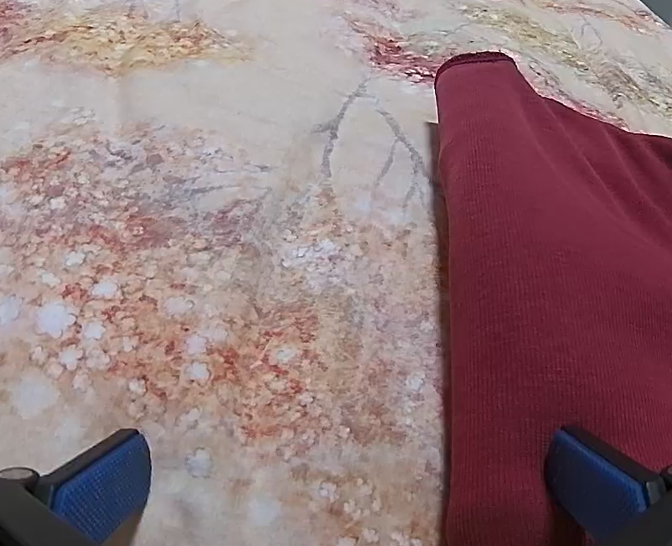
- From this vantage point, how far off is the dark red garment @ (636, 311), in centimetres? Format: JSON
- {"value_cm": 19.1}
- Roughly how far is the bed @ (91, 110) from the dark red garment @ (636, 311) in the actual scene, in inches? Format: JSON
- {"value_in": 9.6}
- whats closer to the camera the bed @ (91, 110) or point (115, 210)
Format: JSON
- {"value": "point (115, 210)"}
